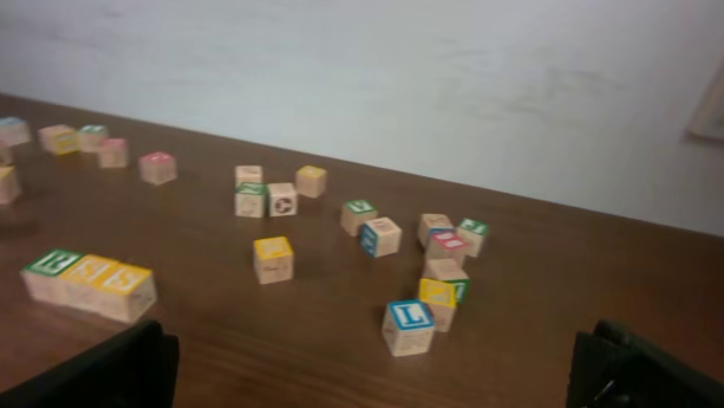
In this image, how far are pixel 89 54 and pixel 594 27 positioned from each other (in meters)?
0.78

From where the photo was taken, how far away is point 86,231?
392 millimetres

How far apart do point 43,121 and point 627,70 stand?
898mm

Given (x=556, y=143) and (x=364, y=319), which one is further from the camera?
(x=556, y=143)

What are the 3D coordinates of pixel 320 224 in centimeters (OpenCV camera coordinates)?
(-5.0, 2.4, 46.4)

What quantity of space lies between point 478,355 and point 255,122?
50.0cm

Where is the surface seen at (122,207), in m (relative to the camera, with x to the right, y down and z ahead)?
(-0.279, 0.004, 0.438)

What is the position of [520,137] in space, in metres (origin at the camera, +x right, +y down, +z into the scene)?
(0.236, -0.099, 0.576)

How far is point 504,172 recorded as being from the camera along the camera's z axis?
60.3cm

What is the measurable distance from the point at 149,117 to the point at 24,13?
0.26 metres

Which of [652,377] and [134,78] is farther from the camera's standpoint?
[134,78]

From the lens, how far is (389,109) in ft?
1.94

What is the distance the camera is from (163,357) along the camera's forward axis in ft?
0.28

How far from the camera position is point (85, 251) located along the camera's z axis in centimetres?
36.5

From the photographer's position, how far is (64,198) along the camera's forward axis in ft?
1.44

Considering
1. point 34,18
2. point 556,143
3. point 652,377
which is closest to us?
point 652,377

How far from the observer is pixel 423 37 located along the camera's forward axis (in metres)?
0.54

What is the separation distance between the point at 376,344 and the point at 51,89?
0.77 m

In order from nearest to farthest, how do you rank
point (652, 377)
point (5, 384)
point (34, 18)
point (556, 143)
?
point (652, 377)
point (5, 384)
point (556, 143)
point (34, 18)

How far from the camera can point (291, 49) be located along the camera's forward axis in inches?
22.77

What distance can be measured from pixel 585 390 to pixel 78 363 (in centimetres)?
10.5

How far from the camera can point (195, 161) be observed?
56.9 cm
